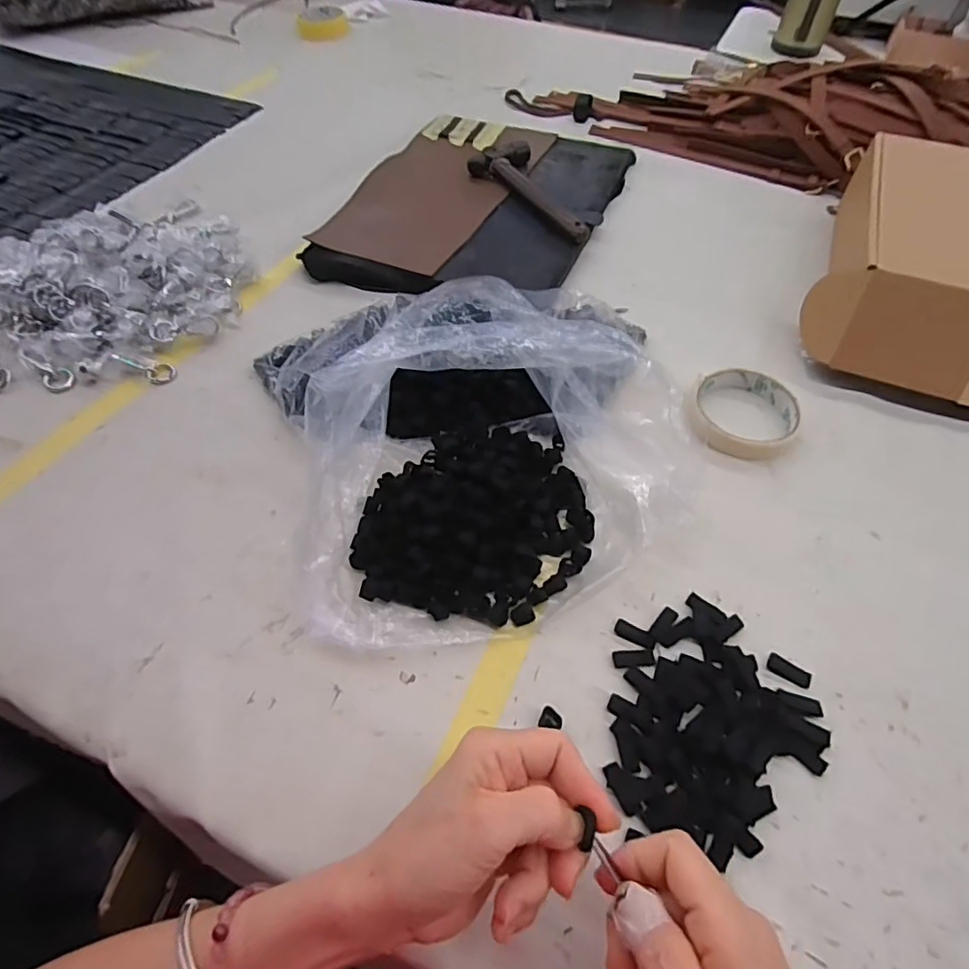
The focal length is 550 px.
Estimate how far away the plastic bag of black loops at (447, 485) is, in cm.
36.1
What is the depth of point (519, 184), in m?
0.608
